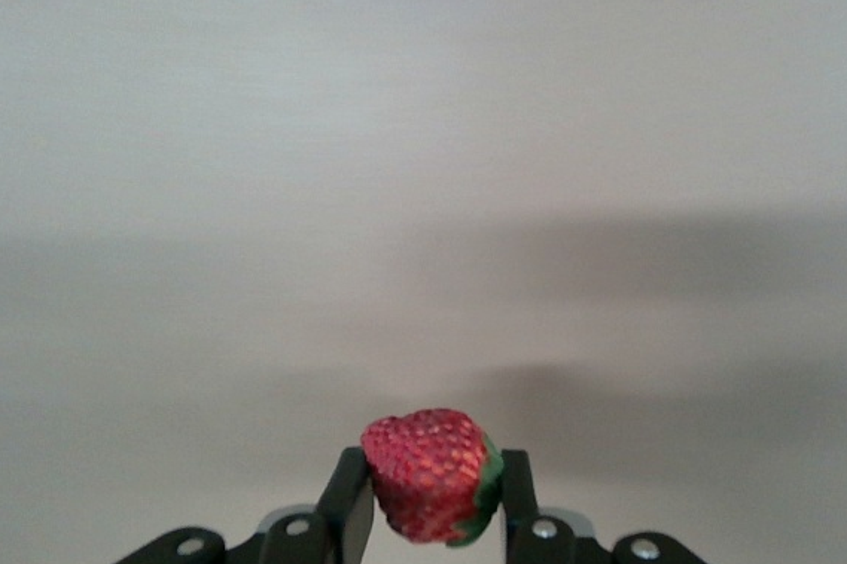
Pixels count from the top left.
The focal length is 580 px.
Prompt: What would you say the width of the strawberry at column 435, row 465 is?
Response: 3.3 centimeters.

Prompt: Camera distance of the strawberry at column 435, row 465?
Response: 13.9 centimeters.

